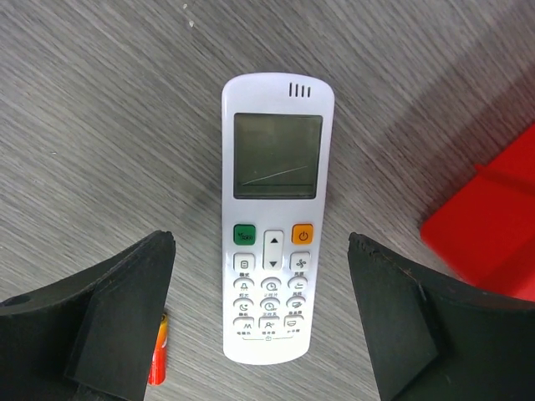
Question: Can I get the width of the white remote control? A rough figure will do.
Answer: 5 cm

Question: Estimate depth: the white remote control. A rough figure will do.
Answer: 13 cm

